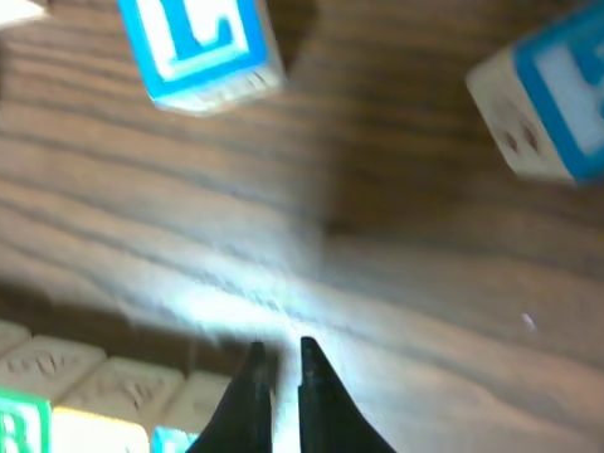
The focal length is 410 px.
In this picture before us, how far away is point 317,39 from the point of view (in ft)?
0.379

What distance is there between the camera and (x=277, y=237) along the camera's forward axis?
127 millimetres

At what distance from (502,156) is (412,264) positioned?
0.128ft

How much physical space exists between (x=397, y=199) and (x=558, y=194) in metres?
0.043

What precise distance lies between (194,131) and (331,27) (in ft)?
0.164

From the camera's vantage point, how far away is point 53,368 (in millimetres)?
125

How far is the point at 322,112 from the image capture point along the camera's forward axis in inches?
4.68

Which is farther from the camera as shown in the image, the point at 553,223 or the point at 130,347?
the point at 130,347

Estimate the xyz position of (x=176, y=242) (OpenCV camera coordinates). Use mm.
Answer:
(-41, 5, 130)

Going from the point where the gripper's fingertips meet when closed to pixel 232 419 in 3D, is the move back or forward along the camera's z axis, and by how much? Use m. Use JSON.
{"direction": "back", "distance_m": 0.034}

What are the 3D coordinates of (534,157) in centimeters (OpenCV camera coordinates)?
(5.4, -1.6, 10.0)

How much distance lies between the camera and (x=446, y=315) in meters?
0.126

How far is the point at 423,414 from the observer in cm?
13.3

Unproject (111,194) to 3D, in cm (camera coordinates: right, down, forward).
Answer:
(-6.3, -1.1, 13.0)

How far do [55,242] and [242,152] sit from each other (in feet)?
0.240

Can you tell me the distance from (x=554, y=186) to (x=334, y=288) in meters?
0.068

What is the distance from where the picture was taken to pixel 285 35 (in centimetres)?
11.6

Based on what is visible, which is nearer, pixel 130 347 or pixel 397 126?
pixel 397 126

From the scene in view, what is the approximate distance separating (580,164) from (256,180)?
8.0 centimetres

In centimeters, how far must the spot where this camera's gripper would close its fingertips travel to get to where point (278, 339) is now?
3.8

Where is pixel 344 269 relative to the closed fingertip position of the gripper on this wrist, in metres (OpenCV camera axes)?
(0.020, -0.021, 0.032)

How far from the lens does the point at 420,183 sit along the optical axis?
12.0 cm

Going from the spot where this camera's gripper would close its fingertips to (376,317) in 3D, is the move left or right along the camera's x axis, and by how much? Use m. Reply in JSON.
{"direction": "right", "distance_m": 0.030}

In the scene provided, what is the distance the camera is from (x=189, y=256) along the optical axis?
13.1cm
